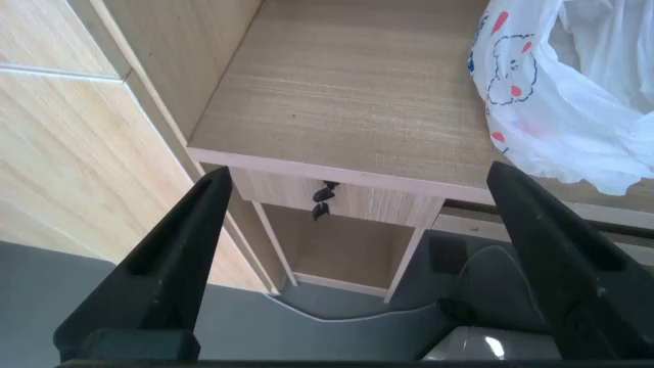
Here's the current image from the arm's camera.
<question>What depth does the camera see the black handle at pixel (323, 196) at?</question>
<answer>0.428 m.</answer>
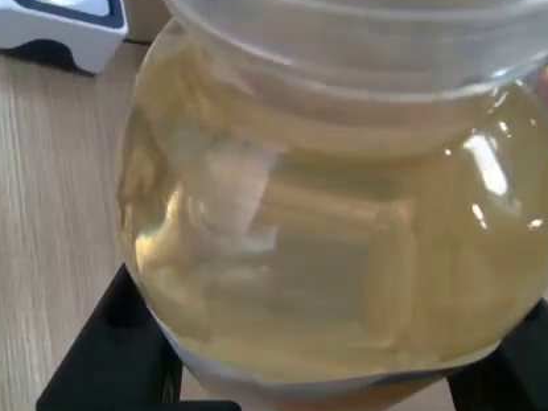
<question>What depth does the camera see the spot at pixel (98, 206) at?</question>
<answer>0.385 m.</answer>
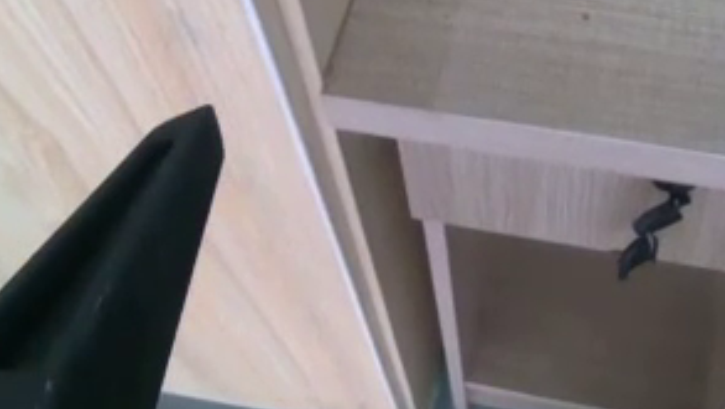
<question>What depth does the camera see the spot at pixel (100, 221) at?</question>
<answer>0.107 m.</answer>
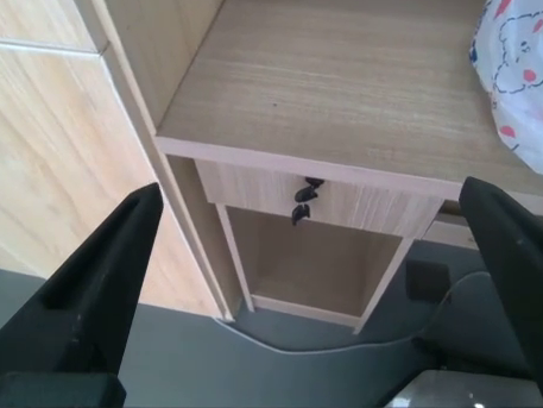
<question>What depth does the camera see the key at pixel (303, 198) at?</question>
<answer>0.438 m.</answer>
